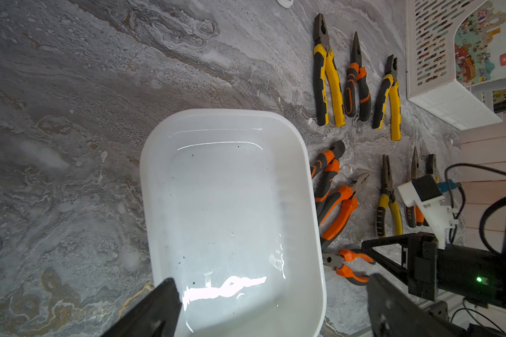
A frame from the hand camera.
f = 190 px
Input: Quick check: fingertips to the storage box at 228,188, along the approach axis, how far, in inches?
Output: ~5.6in
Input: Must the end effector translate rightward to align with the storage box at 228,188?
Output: no
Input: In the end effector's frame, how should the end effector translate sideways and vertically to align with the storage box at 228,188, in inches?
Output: left: 2.1in; down: 1.3in
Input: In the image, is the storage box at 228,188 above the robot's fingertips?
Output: yes
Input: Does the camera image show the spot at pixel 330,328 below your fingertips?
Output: yes
